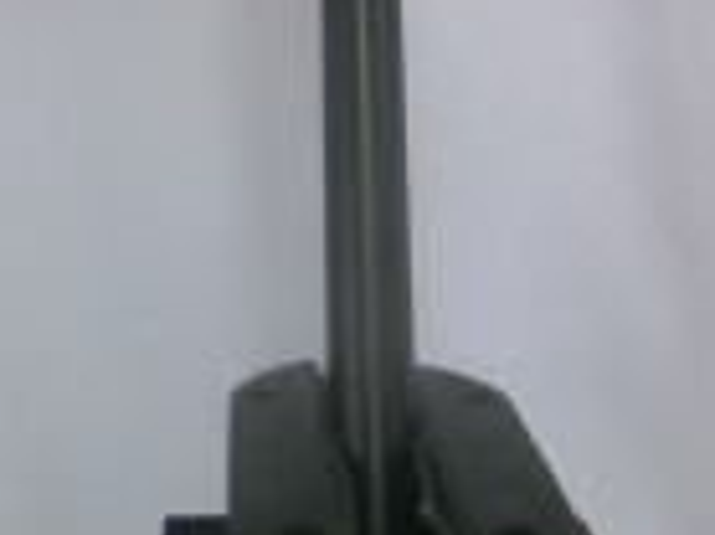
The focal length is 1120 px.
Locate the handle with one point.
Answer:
[357, 84]

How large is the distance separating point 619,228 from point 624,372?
0.022 meters

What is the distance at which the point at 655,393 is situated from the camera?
0.526ft

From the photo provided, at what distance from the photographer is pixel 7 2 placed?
0.195 meters

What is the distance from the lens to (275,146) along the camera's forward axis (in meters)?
0.180

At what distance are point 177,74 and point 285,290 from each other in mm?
42

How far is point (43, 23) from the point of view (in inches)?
7.58

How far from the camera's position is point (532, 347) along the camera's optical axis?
0.540 ft

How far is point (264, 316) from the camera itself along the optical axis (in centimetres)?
17.1

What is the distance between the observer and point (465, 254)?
0.170 m

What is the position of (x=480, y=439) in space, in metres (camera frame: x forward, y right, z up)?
(0.094, 0.010, -0.015)

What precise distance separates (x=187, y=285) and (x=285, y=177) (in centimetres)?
2.3

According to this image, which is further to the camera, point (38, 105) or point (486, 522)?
point (38, 105)

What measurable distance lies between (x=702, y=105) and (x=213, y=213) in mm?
75

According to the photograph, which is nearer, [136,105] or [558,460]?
[558,460]

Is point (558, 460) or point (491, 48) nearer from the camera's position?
point (558, 460)

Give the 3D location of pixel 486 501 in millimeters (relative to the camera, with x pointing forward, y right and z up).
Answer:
(83, 9, -17)

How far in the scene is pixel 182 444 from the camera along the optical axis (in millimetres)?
166
